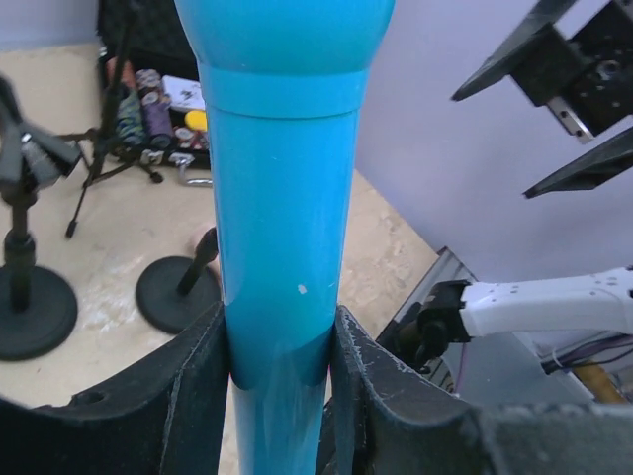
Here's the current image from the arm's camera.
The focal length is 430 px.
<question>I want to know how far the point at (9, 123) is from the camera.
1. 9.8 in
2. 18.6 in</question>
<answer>1</answer>
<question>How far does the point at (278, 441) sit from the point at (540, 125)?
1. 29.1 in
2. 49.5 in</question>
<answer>1</answer>
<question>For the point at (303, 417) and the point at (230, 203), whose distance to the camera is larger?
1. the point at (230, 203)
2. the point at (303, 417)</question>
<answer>2</answer>
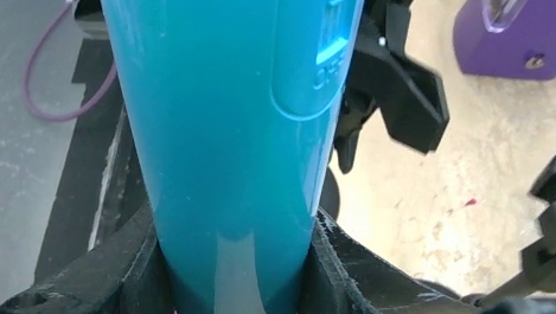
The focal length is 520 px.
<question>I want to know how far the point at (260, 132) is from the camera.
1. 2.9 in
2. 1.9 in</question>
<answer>1</answer>
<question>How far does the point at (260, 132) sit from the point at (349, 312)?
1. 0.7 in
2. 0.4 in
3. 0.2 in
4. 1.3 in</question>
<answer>4</answer>
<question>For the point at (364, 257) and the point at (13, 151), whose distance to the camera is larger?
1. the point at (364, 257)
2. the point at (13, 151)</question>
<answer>2</answer>
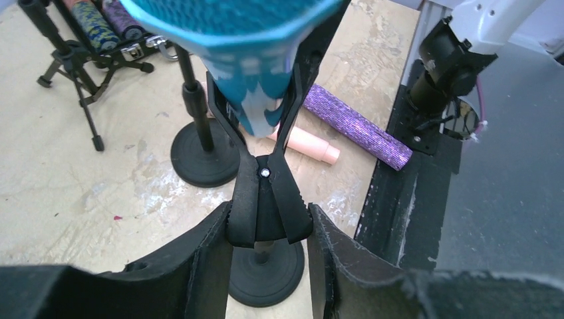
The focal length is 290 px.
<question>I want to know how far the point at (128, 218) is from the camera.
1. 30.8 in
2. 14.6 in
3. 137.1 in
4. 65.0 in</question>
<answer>2</answer>
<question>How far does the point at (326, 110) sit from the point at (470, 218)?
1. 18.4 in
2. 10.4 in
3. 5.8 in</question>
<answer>2</answer>
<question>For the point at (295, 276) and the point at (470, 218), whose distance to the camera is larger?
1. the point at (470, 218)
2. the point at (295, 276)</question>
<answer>1</answer>
